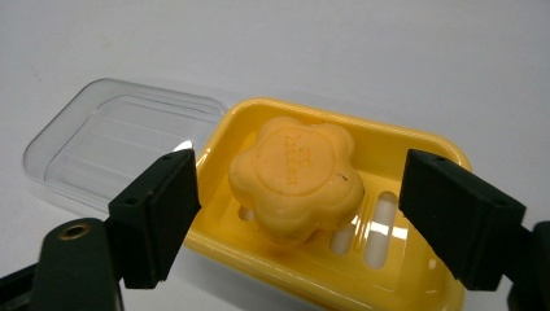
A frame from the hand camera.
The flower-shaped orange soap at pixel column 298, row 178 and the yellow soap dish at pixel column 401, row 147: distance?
It's about 6.1 centimetres.

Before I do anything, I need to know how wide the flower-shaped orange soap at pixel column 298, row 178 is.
My estimate is 5.8 centimetres.

